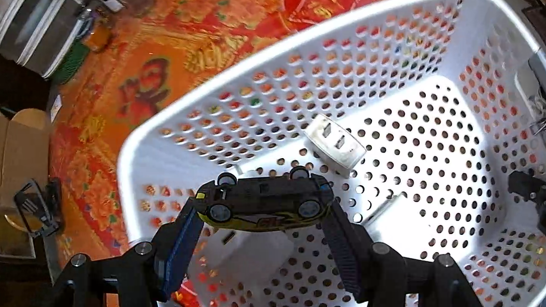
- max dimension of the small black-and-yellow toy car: 6.3cm
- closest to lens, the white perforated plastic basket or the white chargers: the white perforated plastic basket
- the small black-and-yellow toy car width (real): 2.7cm
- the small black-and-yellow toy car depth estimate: 10.0cm
